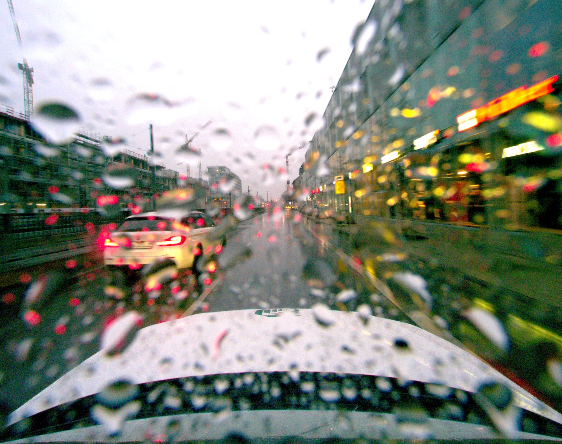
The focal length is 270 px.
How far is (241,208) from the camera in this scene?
1344 inches

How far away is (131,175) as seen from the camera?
21.5 m

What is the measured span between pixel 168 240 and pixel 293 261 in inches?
140

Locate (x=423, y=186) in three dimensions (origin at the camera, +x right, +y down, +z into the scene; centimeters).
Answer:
(825, -206, 1608)

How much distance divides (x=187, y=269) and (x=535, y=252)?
843cm

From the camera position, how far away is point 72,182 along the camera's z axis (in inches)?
2411

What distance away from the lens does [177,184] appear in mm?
30904

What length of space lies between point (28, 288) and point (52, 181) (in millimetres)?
67967

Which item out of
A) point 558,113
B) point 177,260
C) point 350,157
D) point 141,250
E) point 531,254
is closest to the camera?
point 141,250

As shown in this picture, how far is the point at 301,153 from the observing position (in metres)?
19.2

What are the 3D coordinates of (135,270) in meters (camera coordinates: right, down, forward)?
(-2.55, 0.83, 4.75)

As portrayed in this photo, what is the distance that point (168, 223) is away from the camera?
5.13m

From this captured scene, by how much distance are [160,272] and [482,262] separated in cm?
701

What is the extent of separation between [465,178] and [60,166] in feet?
236

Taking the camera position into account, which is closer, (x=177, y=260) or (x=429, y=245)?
(x=177, y=260)

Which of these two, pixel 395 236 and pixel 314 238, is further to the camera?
pixel 314 238

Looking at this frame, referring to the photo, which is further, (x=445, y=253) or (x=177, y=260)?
(x=445, y=253)

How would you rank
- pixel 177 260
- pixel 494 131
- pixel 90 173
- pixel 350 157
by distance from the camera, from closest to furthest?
1. pixel 177 260
2. pixel 494 131
3. pixel 350 157
4. pixel 90 173

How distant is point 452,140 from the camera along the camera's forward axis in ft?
42.8

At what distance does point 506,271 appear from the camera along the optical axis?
5859 millimetres

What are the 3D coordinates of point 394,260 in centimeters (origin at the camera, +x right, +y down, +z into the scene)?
(297, 98, 740)

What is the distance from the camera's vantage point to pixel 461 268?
20.4ft

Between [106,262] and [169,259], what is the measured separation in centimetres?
107
